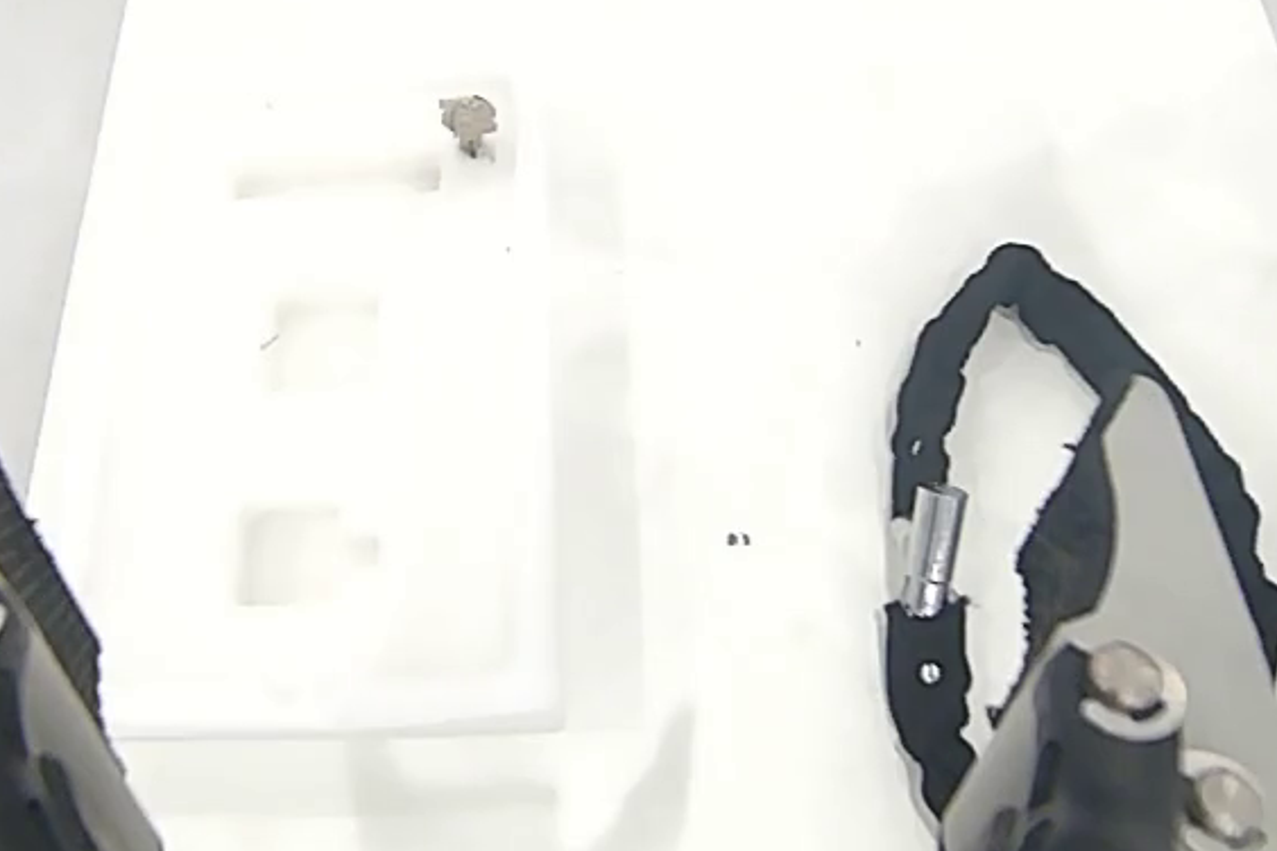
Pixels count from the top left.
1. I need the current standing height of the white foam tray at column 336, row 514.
I'd say 3.8 cm.
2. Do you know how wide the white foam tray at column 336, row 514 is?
My estimate is 17.9 cm.
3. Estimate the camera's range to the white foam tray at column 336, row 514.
The camera is 42.5 cm from the white foam tray at column 336, row 514.
